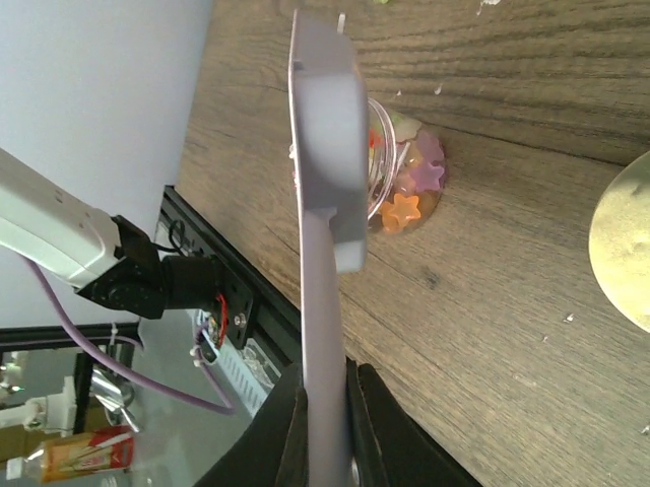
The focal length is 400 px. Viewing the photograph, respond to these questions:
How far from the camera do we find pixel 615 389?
0.169 meters

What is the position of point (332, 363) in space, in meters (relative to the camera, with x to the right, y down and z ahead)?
(0.002, 0.026, 0.087)

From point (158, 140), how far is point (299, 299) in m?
0.471

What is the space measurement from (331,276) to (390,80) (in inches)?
8.98

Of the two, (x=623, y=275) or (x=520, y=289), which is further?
(x=520, y=289)

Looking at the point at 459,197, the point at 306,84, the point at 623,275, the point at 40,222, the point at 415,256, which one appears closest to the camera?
the point at 306,84

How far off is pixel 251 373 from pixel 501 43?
356 mm

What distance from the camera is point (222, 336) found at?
432 mm

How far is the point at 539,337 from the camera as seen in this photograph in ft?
0.639

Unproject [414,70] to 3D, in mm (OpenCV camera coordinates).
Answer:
(63, -119, 270)

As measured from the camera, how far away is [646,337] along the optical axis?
0.531ft

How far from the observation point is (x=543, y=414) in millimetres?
190

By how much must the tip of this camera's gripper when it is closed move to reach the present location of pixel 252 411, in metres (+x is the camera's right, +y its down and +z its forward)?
(-0.074, 0.138, 0.310)

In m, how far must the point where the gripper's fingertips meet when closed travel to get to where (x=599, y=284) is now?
0.138

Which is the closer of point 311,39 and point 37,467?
point 311,39

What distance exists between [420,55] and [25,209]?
31.6cm

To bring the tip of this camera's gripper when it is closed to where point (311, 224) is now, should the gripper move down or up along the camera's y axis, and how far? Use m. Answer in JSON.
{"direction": "up", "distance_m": 0.040}

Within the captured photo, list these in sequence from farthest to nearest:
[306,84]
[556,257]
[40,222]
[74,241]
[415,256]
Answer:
[74,241]
[40,222]
[415,256]
[556,257]
[306,84]

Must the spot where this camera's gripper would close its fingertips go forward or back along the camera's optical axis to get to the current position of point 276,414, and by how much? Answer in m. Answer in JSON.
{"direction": "back", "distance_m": 0.028}

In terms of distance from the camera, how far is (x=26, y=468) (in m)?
0.647

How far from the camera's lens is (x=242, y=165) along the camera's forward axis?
1.540 feet

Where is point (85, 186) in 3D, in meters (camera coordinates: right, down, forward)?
(-0.388, -0.094, 0.644)

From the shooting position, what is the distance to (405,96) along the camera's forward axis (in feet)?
0.903

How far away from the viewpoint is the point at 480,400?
217 millimetres

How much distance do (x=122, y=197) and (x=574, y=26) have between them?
679 mm

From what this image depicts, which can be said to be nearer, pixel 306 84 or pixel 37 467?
pixel 306 84

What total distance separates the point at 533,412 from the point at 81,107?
0.687 metres
